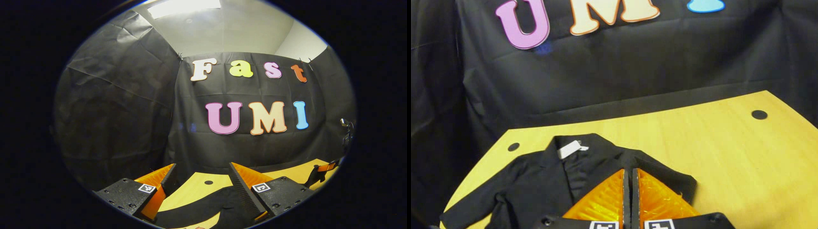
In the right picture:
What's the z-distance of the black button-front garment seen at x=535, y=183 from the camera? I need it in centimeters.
37.8
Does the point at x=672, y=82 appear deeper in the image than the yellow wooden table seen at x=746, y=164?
yes
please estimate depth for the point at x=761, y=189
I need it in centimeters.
22.5
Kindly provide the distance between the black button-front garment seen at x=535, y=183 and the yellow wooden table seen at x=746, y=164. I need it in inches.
18.6
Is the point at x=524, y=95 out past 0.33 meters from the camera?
yes
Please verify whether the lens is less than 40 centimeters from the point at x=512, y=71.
no
